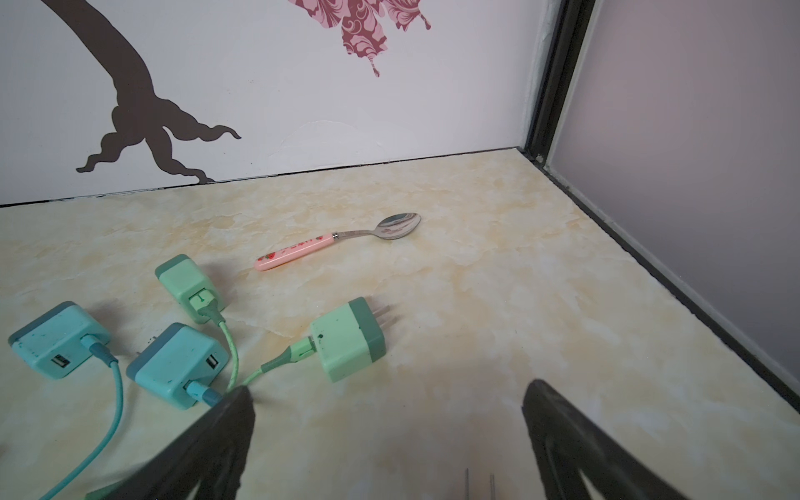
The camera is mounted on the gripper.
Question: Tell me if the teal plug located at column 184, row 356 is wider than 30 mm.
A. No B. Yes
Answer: B

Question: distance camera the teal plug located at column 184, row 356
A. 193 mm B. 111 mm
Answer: A

